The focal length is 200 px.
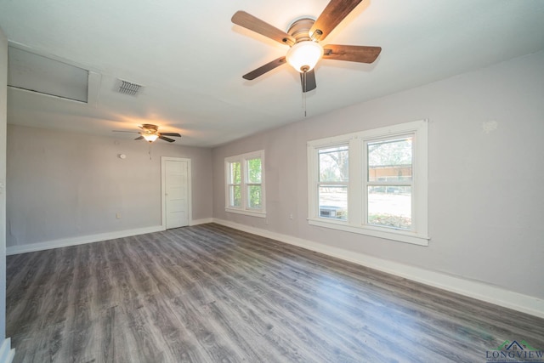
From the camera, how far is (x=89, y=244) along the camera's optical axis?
184 inches

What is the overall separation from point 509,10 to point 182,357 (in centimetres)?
363

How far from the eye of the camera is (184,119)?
3.92 metres

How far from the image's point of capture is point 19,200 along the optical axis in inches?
163

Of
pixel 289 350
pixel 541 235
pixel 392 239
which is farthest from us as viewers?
pixel 392 239

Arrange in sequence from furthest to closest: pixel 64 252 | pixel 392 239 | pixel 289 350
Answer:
pixel 64 252 > pixel 392 239 > pixel 289 350

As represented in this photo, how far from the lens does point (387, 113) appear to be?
9.91 ft

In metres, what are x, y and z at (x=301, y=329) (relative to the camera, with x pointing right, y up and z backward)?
(0.27, -1.36, -1.88)

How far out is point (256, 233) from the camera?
5.35m

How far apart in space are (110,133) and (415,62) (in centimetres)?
588

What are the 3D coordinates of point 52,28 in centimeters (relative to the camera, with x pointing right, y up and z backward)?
(-176, 123, -164)

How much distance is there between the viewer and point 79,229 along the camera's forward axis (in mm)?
4758

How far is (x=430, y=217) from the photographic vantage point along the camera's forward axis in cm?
265

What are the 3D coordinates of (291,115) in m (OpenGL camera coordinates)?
(0.36, 1.25, -3.86)

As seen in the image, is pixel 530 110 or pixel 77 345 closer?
pixel 77 345

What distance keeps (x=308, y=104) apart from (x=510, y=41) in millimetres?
2159

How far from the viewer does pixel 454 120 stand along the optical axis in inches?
97.8

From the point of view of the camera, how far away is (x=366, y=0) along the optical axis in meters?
1.41

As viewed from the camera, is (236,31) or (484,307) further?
(484,307)

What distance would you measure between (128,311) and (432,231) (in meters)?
3.69

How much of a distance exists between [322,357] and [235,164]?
5.36m

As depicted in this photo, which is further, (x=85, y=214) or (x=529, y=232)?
(x=85, y=214)

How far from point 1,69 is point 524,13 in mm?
3999
